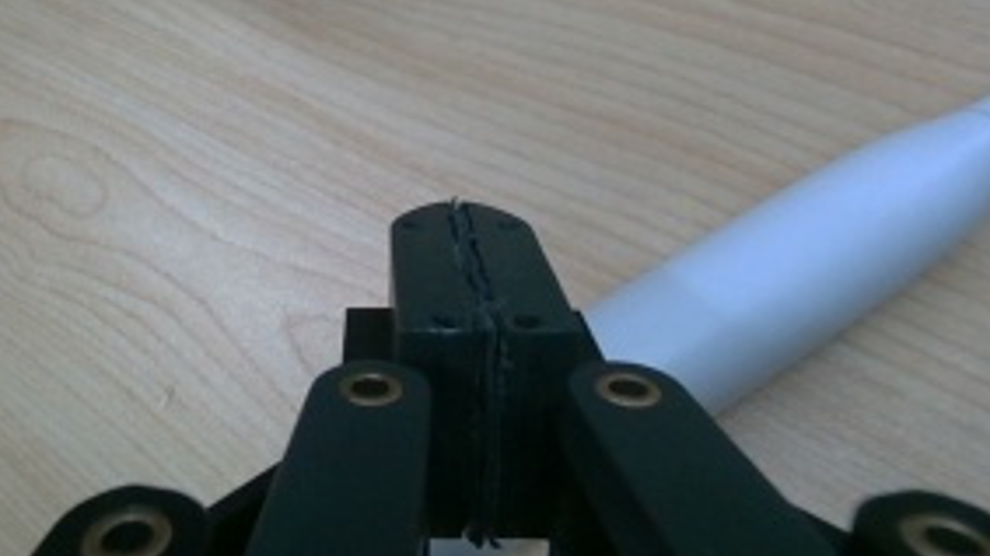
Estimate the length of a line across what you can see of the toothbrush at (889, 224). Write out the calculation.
True size: about 2.4 cm
Endpoints: (846, 154), (919, 274)
Size in pixels = sqrt((919 - 846)^2 + (274 - 154)^2) = 140 px
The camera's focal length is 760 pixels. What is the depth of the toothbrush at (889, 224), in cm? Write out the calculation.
Depth = focal length * true size / size in pixels = 760 * 2.4 / 140 = 13.0 cm
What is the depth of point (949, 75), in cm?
16.0
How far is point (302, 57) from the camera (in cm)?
18.4
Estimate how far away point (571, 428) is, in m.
0.070
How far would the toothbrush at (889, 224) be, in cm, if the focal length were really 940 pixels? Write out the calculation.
Depth = focal length * true size / size in pixels = 940 * 2.4 / 140 = 16.1 cm
